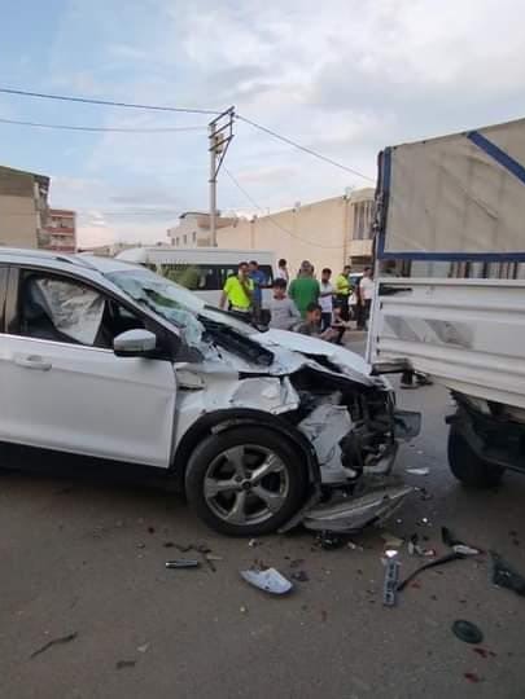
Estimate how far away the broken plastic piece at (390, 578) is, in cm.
258.8
